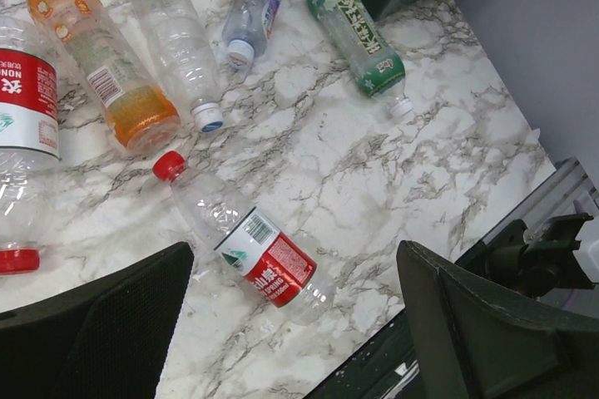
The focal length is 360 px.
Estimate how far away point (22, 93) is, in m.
0.309
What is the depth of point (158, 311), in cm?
11.5
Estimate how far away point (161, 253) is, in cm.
12.4
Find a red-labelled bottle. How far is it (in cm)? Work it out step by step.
Location: (233, 226)
Edges: (159, 159), (326, 310)
Apparent size = √((326 - 159)² + (310 - 159)²) = 225 px
Physical size ≈ 22.7 cm
Distance from the camera = focal length × physical size / apparent size = 360 × 22.7 / 225 = 36.3 cm
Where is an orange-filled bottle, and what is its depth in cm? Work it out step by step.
Location: (73, 21)
Edges: (81, 82), (131, 47)
Apparent size = √((131 - 81)² + (82 - 47)²) = 61 px
Physical size ≈ 5.9 cm
Distance from the camera = focal length × physical size / apparent size = 360 × 5.9 / 61 = 34.8 cm
